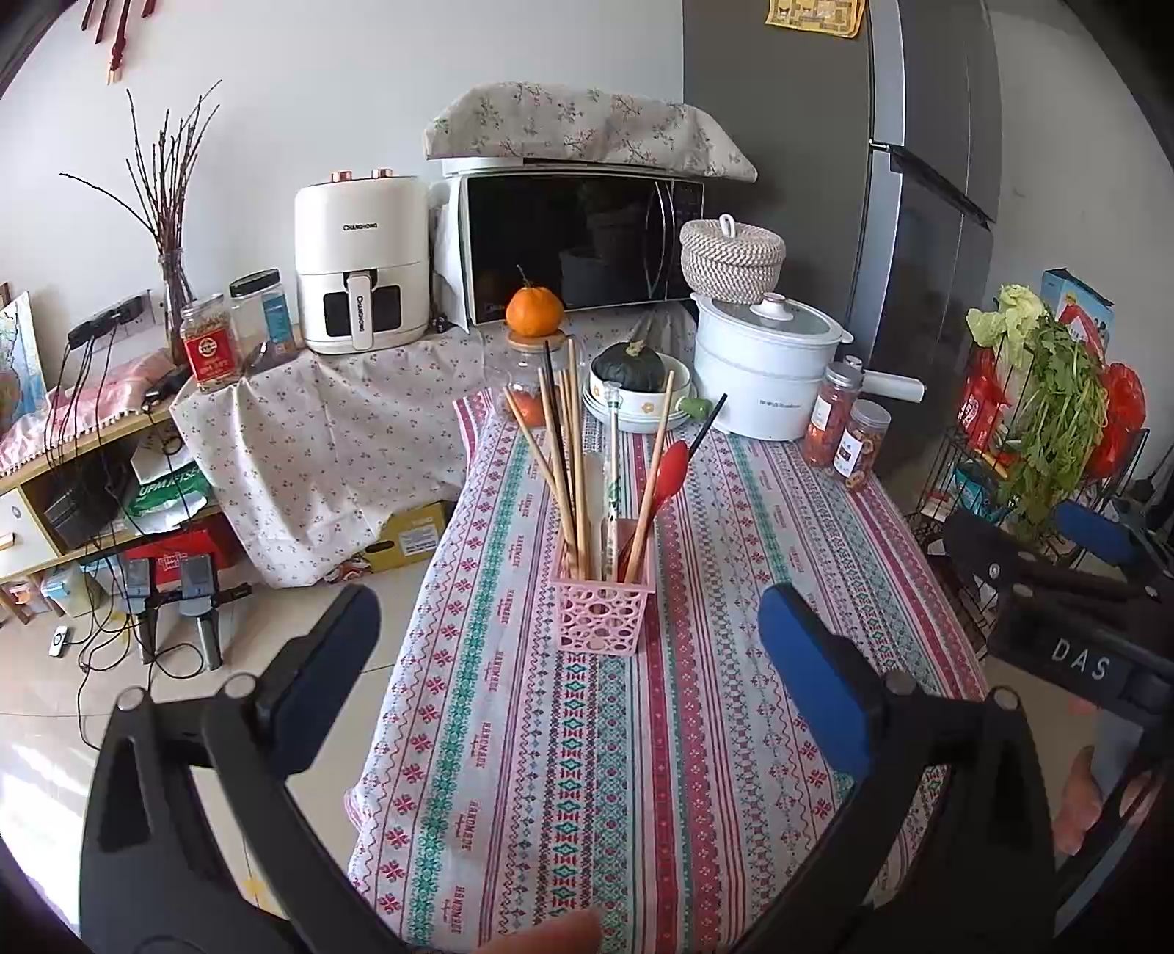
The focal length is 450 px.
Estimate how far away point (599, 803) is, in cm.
25.4
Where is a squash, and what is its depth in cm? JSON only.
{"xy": [536, 310], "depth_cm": 58.7}
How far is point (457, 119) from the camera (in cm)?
45.4
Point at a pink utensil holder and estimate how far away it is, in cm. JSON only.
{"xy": [596, 617], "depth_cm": 33.6}
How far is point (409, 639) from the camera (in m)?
0.370
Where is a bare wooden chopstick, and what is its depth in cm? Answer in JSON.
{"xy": [658, 448], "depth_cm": 33.3}
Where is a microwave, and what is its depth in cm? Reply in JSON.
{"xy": [593, 233], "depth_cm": 68.4}
